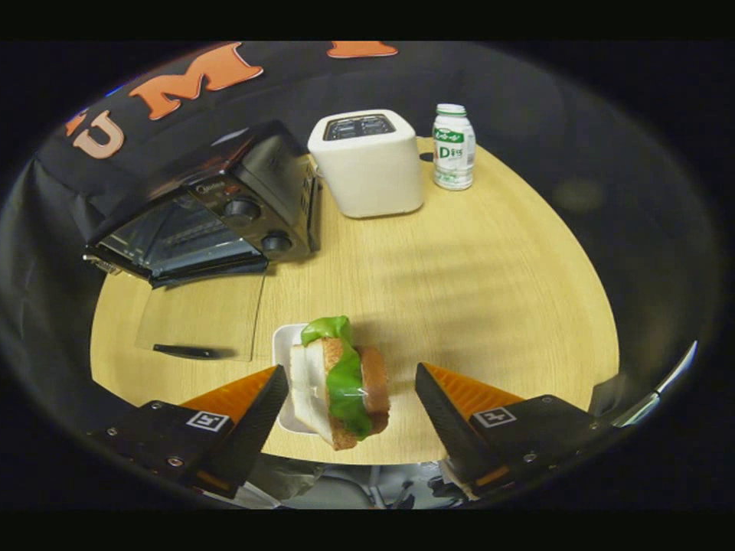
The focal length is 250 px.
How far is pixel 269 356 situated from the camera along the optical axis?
0.278 m

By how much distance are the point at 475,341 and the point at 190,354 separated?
0.374 m

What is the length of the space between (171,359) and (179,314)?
0.299 ft

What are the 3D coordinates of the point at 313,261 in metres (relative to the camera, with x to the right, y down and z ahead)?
(-0.074, -0.023, 0.340)

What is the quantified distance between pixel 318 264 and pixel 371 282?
0.081 m

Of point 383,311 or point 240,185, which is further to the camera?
point 383,311

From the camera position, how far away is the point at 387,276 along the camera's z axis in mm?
312

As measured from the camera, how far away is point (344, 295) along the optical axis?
0.307m

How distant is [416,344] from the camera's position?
0.863 ft

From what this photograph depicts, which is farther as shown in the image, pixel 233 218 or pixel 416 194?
pixel 416 194

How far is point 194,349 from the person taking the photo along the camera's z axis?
28.5 centimetres

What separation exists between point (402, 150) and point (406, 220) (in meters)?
0.132

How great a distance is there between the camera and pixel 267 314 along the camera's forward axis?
308mm

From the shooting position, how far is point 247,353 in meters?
0.284

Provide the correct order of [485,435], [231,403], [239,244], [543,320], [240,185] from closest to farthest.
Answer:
1. [485,435]
2. [231,403]
3. [240,185]
4. [543,320]
5. [239,244]

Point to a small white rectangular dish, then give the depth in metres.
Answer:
(284, 344), 0.261 metres

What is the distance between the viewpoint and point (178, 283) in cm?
37.9

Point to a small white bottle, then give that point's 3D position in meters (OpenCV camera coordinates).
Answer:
[452,146], at (0.126, -0.213, 0.301)

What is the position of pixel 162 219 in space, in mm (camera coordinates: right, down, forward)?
(-421, -142, 380)
